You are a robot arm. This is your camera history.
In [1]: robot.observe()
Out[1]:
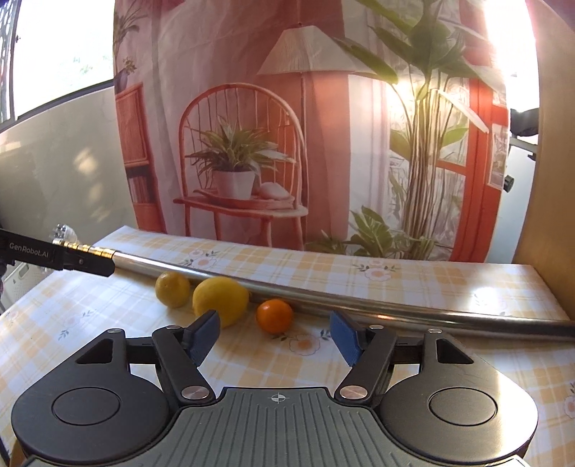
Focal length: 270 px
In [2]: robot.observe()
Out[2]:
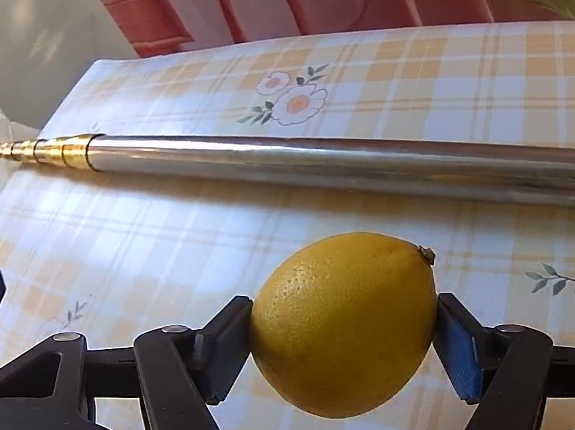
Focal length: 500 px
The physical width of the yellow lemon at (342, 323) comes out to 46 mm.
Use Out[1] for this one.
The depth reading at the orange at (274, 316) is 269 mm.
